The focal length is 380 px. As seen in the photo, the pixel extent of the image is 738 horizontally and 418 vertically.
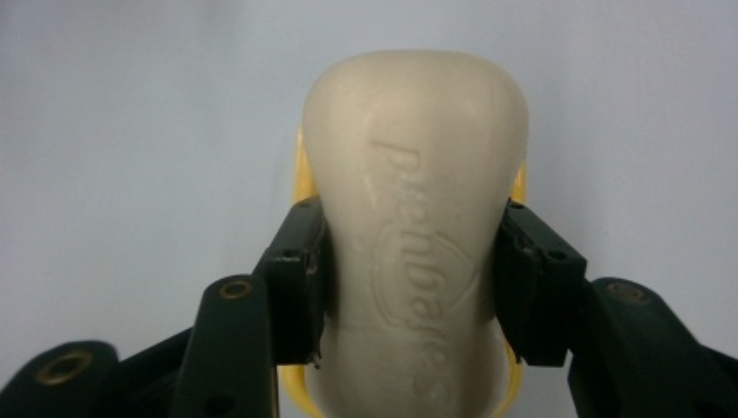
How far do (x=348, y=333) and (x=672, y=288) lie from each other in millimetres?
196

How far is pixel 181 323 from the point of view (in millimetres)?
169

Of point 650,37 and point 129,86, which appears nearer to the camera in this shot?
point 129,86

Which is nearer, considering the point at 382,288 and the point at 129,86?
the point at 382,288

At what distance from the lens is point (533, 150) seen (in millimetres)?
192

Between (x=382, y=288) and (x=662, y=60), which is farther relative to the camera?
(x=662, y=60)

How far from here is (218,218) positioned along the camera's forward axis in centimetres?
17.4

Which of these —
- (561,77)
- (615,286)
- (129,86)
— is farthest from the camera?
(561,77)

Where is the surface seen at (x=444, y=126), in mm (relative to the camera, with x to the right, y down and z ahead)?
(14, -15, 67)

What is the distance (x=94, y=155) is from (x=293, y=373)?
0.136 meters

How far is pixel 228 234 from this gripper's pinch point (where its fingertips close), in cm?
9.6

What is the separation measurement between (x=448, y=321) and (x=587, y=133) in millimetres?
169

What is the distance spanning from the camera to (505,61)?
0.641 feet

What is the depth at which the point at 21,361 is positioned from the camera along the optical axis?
0.161m

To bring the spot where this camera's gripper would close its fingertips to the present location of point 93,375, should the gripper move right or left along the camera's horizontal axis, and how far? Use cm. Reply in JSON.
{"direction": "left", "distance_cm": 4.7}

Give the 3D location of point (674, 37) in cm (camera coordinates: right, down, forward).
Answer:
(16.9, -9.5, 20.7)

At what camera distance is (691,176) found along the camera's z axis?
19.9cm

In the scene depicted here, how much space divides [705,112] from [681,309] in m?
0.107

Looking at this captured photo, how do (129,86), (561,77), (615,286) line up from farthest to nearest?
(561,77), (129,86), (615,286)

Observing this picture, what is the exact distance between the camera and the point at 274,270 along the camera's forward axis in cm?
7.0

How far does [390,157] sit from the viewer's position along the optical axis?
68 millimetres

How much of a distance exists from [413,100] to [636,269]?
186 millimetres

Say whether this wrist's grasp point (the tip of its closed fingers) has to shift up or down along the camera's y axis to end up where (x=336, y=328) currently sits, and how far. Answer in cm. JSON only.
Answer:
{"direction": "down", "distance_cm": 1.8}

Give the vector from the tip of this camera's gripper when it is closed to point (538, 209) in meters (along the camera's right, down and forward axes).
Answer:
(0.077, -0.008, 0.077)

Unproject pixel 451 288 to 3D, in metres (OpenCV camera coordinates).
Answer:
(0.016, 0.015, 0.074)

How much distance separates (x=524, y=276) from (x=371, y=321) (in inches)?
1.24

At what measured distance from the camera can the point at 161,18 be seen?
181 millimetres
